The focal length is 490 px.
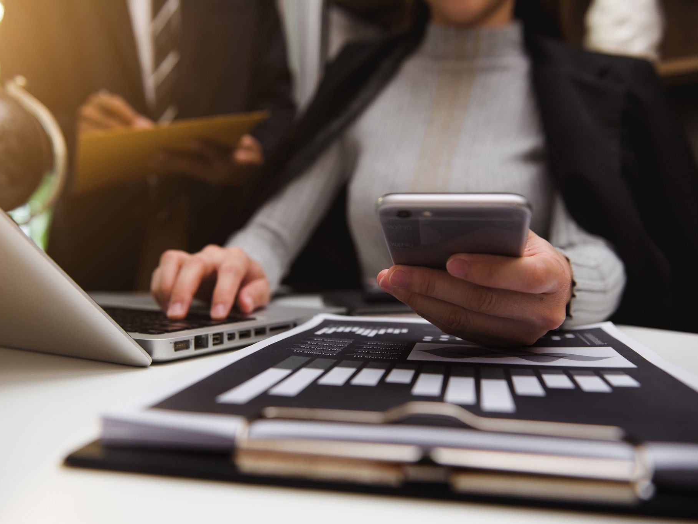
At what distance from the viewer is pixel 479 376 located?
275 millimetres

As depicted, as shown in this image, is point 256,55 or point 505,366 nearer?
point 505,366

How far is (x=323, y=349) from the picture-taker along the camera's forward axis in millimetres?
337

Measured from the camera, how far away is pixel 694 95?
49.4 inches

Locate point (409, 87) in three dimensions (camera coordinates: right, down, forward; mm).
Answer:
(116, -333, 939)

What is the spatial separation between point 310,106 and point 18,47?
0.84 meters

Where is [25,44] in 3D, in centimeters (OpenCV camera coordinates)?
(-82, -55, 121)

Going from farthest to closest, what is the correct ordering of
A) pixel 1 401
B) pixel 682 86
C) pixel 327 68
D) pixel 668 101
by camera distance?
pixel 682 86 > pixel 327 68 > pixel 668 101 > pixel 1 401

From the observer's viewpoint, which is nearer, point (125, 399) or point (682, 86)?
point (125, 399)

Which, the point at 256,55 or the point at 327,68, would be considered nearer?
the point at 327,68

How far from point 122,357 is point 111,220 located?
1037mm

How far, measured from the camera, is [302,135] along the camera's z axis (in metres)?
0.93

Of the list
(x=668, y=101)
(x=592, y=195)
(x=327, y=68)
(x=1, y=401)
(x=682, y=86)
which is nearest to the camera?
(x=1, y=401)

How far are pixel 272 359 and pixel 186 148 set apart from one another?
0.60m

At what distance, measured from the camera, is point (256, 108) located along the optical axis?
132cm

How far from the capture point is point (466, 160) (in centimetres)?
81

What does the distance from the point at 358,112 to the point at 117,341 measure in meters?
0.70

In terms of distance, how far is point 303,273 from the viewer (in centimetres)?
102

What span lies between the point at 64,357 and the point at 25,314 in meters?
0.07

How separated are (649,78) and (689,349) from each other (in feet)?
1.99

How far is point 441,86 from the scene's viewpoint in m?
0.92

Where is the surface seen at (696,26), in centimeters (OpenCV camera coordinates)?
(85, -58, 123)

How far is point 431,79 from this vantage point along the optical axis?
3.05 feet
